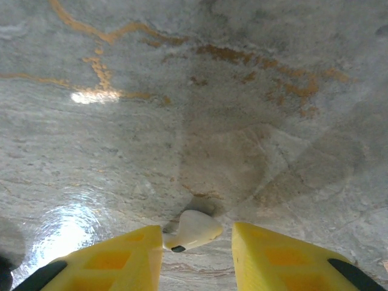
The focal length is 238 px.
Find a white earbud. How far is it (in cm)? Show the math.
Position in the image: (195, 228)
Endpoints: (184, 211), (196, 247)
Size in pixels = sqrt((196 - 184)**2 + (247 - 211)**2) = 38 px
Actual size ~ 1.4 cm
Depth = focal length * actual size / size in pixels = 238 * 1.4 / 38 = 8.8 cm
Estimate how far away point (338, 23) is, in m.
0.049
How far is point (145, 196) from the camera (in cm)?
9.0
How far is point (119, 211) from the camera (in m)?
0.098
